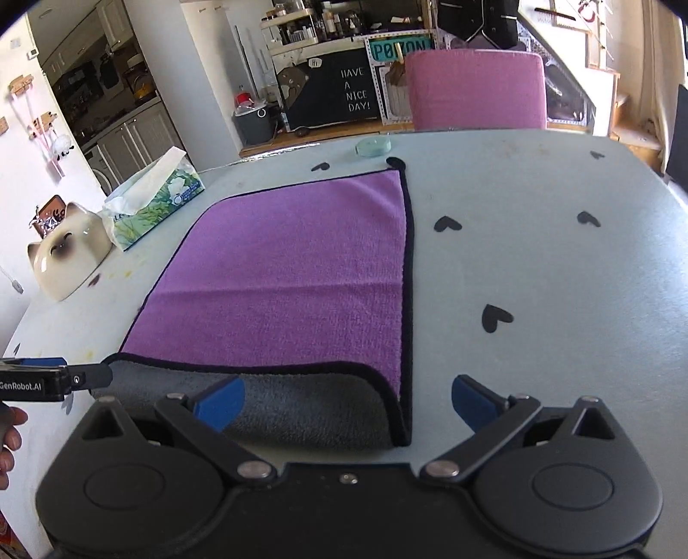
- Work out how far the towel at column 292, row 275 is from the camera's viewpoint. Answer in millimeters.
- 285 millimeters.
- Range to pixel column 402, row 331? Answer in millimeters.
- 224 millimeters.
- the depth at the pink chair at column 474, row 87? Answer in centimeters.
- 127.4 centimeters.
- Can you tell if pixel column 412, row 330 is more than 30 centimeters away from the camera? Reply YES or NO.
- NO.
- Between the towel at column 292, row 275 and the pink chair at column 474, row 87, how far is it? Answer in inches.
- 62.6 inches.
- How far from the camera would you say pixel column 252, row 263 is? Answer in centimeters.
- 31.0 centimeters.
